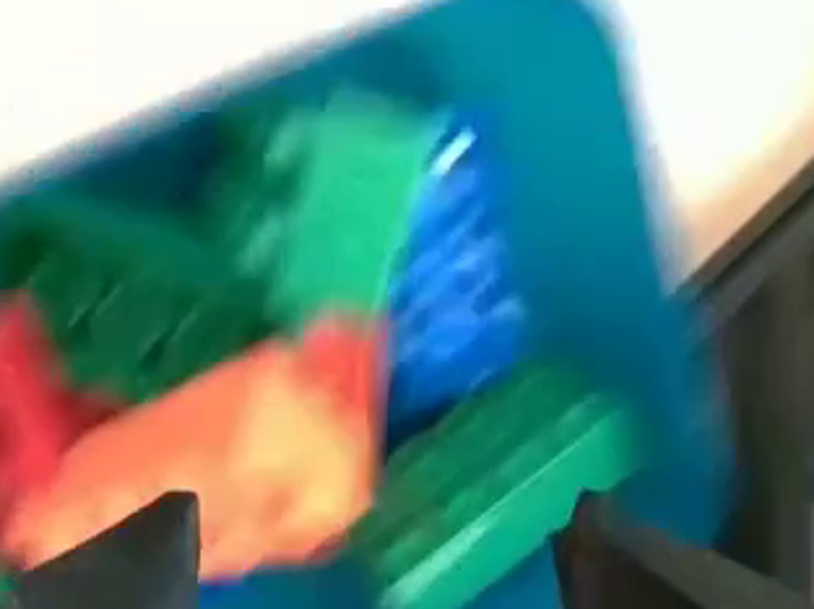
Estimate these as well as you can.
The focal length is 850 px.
1. Does the green block near (492, 474) measure less than 7 centimetres from side to side?
Yes.
2. How long would the green block near (492, 474) be if I held it up to a ruler?
6.2 centimetres.
3. Determine whether the orange block near (256, 438) or the green block near (492, 474) is closer to the camera.
The orange block.
